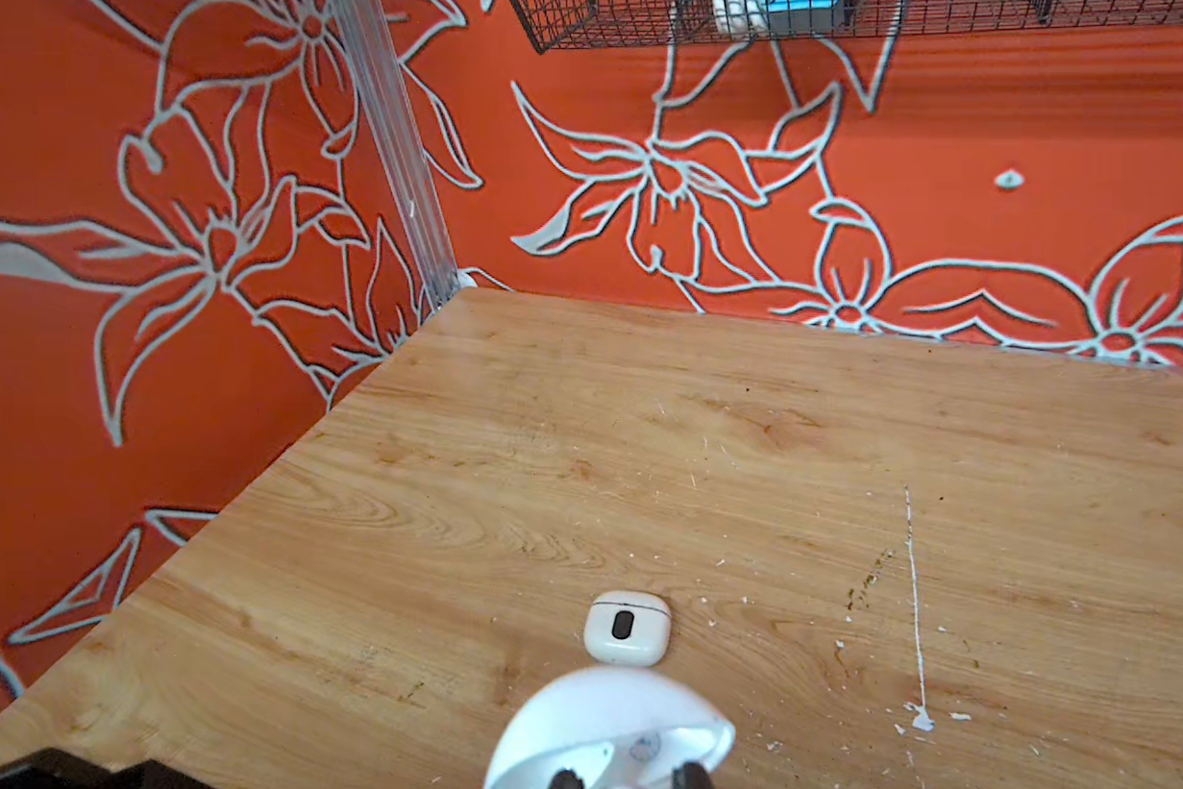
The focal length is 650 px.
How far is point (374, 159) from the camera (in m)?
0.735
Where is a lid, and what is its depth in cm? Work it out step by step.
Pixel: (609, 723)
Endpoints: (492, 757), (727, 719)
Size in pixels = √((727 - 492)² + (757 - 719)²) = 238 px
Physical size ≈ 4.3 cm
Distance = focal length · physical size / size in pixels = 650 · 4.3 / 238 = 11.7 cm
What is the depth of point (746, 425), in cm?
56.1
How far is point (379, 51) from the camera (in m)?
0.690
